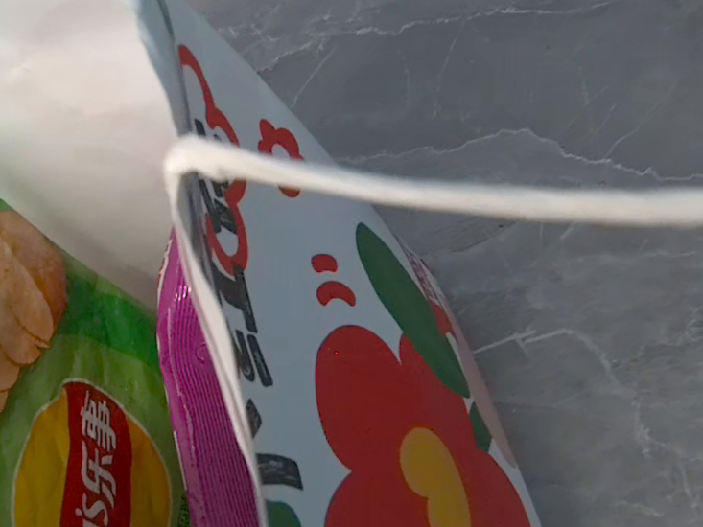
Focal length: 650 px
1. Estimate the camera's range to the surface at (20, 412). (Unit: centimetres) No need to be exact.
Somewhere near 14 cm.
2. Calculate the distance from the surface at (106, 425) to the surface at (646, 365). (Unit: centimetres) No need to be exact.
My estimate is 23 cm.
3. Could you estimate how far the surface at (106, 425) is from the camera? (Unit: centimetres) No need to be exact.
16 cm, roughly.
4. Say the depth of the surface at (78, 42). (Unit: centimetres) No need to be exact.
Somewhere near 13 cm.
5. Tell me the distance from the camera to the surface at (646, 365). (Unit: centimetres) No need to be exact.
Its depth is about 30 cm.
6. The surface at (52, 427) and the surface at (591, 387): which one is nearer to the camera?
It looks like the surface at (52, 427) is nearer.
7. How far is the surface at (619, 133) from me, looking through this camera? (Unit: centimetres) No need to be exact.
34 cm.
8. Measure the surface at (52, 427) to the surface at (591, 387), straight line. (Unit: centimetres) No need to be exact.
Around 23 cm, point to point.
